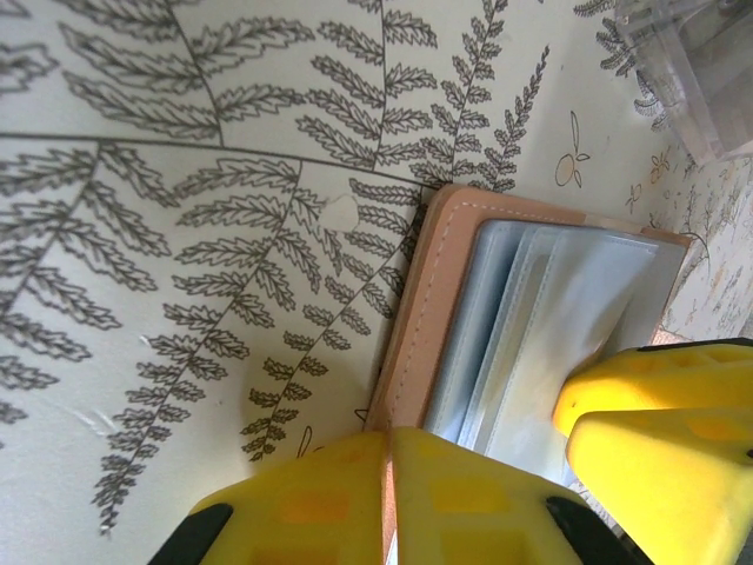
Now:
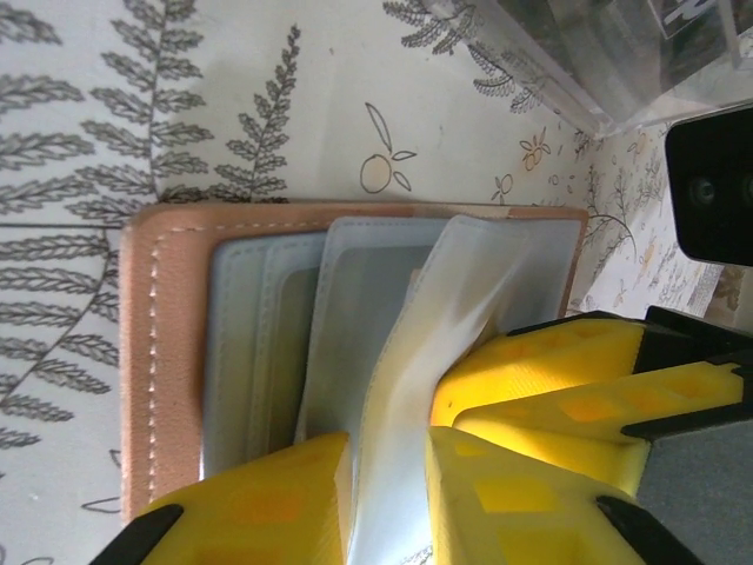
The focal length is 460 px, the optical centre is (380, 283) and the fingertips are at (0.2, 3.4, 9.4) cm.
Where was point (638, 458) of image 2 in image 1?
out of view
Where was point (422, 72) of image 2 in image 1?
[607, 90]
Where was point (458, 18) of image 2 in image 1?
[636, 48]
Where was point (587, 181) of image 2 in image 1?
[688, 200]
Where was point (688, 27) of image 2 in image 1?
out of view
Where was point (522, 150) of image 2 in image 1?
[652, 164]
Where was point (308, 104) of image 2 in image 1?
[541, 107]
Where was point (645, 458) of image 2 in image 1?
out of view
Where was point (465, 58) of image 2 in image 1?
[633, 81]
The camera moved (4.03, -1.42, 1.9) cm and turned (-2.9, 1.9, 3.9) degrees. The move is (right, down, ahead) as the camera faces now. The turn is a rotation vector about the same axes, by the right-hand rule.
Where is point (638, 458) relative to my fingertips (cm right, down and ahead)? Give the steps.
In image 1: out of view, so can't triangulate
Depth ≈ 8.3 cm
Right of the camera = (x - centre x) · depth / focal length = (638 - 380) · 8.3 / 460 = 4.7 cm
Down from the camera = (y - centre y) · depth / focal length = (458 - 283) · 8.3 / 460 = 3.2 cm
From the fingertips = (right, down, depth) - fingertips = (4.7, 3.2, 8.3) - (0.2, 3.4, 9.4) = (4.5, -0.2, -1.1) cm
Would closing now pinch that exact spot? maybe
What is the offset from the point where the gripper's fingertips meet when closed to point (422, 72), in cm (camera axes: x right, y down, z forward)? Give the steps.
In image 1: (607, 90)
Lens distortion: small
Corrected for the turn = (607, 90) rotated by (2.9, -1.9, -3.9) degrees = (579, 50)
Parallax in x = 579 - 422 = 157 px
Pixels from centre = 579 - 380 = 199 px
Depth = (focal length · move right - pixels from centre · move ahead) / parallax = (460 · 4.03 - 199 · 1.9) / 157 = (1853.8 - 378.1) / 157 = 1475.7 / 157 = 9.4 cm
Right of the camera = (x - centre x) · depth / focal length = (422 - 380) · 9.4 / 460 = 0.9 cm
Down from the camera = (y - centre y) · depth / focal length = (72 - 283) · 9.4 / 460 = -4.3 cm
From the fingertips = (right, down, depth) - fingertips = (0.9, -4.3, 9.4) - (0.2, 3.4, 9.4) = (0.7, -7.7, 0.0) cm
Would closing now pinch that exact spot? no
